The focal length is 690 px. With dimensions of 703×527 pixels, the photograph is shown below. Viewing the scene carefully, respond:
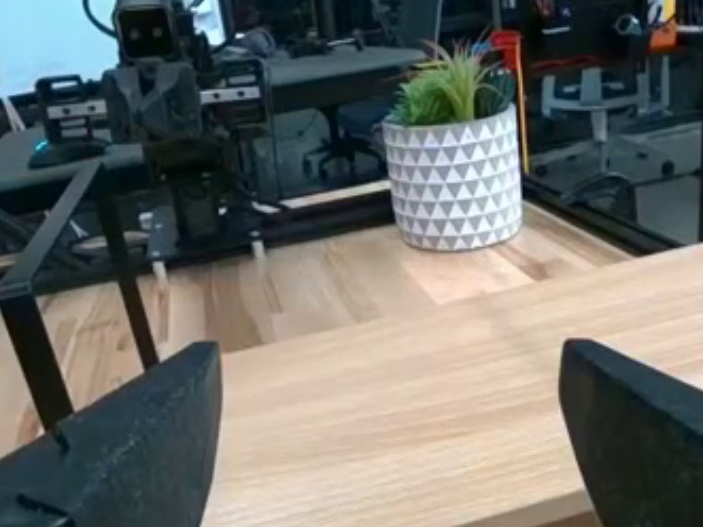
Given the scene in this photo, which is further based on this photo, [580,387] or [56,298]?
[56,298]

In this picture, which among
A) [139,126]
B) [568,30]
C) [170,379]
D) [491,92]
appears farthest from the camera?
[568,30]

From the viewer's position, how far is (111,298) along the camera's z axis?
68.5 centimetres

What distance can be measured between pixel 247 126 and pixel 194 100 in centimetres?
5.0

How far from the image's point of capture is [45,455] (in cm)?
6.8

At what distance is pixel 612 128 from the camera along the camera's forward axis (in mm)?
3572

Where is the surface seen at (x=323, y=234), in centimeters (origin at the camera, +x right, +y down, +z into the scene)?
(-3.1, -3.2, 76.8)

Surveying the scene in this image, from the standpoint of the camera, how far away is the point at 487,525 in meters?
0.284

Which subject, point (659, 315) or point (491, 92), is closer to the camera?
point (659, 315)

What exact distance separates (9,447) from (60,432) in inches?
17.26

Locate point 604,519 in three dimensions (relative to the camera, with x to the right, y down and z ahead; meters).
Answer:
(0.034, 0.035, 0.094)

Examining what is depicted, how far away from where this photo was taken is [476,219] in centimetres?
66.0

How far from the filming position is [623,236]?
62.7 centimetres

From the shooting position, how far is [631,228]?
2.097 ft

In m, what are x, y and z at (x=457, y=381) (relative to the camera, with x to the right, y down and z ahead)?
(0.059, 0.065, 0.385)

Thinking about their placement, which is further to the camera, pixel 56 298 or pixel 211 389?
pixel 56 298

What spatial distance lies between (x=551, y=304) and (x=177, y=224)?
0.440 meters

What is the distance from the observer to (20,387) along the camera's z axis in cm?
53.1

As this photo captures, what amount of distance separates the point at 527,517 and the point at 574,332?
15.4cm

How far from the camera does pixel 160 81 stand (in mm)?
539

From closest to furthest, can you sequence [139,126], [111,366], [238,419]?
[238,419], [139,126], [111,366]

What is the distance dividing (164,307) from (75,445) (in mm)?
590

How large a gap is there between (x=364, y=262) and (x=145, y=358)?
24.5 cm
